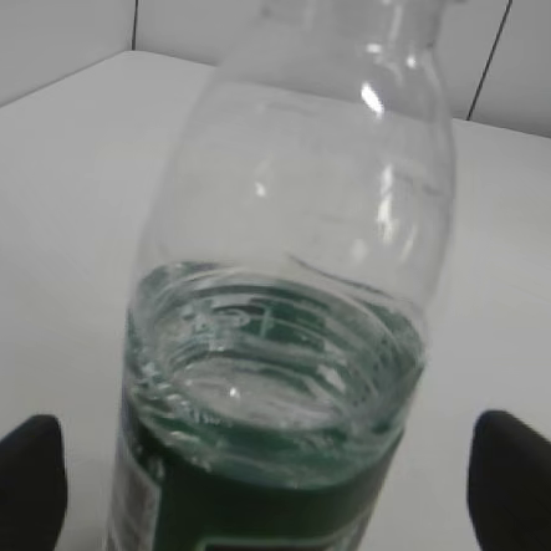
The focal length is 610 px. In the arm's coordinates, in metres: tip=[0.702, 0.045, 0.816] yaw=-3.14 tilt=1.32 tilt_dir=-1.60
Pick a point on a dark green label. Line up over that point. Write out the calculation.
Dark green label: pixel (266, 535)
Spot straight below the gripper: (268, 458)
Error right in the image ~ 0.000 m
Error up in the image ~ -0.015 m
Image right, in the arm's axes = (cos(yaw), sin(yaw)) = (cos(-3.14), sin(-3.14)) = (-1.000, -0.002)
Image up, in the arm's axes = (-sin(yaw), cos(yaw)) = (0.002, -1.000)
Move = error right * image right + error up * image up = 0.000 * (-1.000, -0.002) + (-0.015) * (0.002, -1.000) = (0.000, 0.015) m
Goal = tip + move = (0.702, 0.045) + (0.000, 0.015) = (0.702, 0.060) m
Distance to move = sqrt(0.000**2 + 0.015**2) = 0.015 m
Lined up before moving (within 0.02 m)? 0.015 < 0.02, so yes
